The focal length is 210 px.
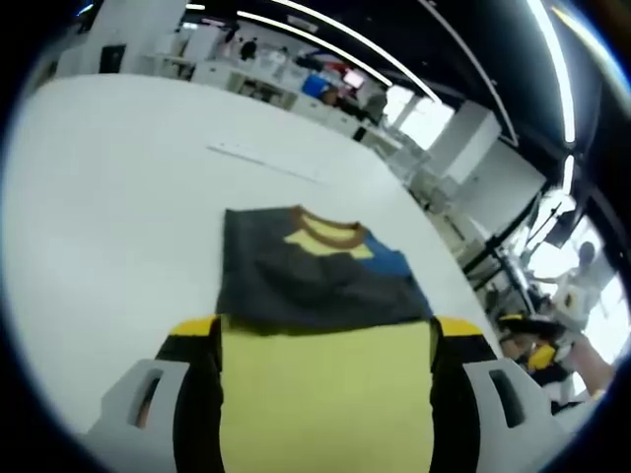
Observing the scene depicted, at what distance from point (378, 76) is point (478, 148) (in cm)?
538.2

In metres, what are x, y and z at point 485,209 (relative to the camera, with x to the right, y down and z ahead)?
(3.579, -0.486, 3.637)

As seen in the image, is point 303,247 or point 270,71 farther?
point 270,71

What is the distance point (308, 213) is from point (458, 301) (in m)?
0.42

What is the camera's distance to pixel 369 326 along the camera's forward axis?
24.3 centimetres

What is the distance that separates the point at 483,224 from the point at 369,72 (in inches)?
264.05

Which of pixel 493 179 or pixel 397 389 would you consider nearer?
pixel 397 389

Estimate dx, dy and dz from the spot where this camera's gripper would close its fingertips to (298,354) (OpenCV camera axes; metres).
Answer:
(-0.023, 0.069, 0.054)

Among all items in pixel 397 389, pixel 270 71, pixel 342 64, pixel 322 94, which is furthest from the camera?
pixel 342 64

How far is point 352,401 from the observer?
16.0cm

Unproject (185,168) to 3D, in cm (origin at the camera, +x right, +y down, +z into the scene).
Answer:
(-22.5, -10.3, 27.6)

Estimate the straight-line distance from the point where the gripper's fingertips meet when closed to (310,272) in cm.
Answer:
12.7

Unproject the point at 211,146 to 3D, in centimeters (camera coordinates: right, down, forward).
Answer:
(-22.7, -17.1, 35.4)

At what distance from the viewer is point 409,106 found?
5.83 m

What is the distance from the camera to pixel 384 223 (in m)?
0.49

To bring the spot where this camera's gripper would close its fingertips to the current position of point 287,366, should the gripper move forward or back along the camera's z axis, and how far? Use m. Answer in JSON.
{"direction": "forward", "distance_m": 0.039}

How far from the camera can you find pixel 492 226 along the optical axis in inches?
135.52

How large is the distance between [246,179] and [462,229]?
199.33 inches

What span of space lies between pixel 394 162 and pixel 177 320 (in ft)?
7.58

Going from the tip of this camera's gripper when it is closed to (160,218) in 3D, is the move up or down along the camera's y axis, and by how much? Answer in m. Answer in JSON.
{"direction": "up", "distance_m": 0.066}

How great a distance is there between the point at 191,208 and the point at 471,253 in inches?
88.83

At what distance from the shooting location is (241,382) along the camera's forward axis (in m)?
0.13

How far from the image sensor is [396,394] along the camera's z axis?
18.3cm

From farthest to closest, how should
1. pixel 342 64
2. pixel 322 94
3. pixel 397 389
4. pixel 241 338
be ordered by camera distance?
pixel 342 64, pixel 322 94, pixel 397 389, pixel 241 338

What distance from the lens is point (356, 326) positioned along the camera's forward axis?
23.2 cm

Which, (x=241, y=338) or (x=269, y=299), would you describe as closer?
(x=241, y=338)

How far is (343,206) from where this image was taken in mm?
440
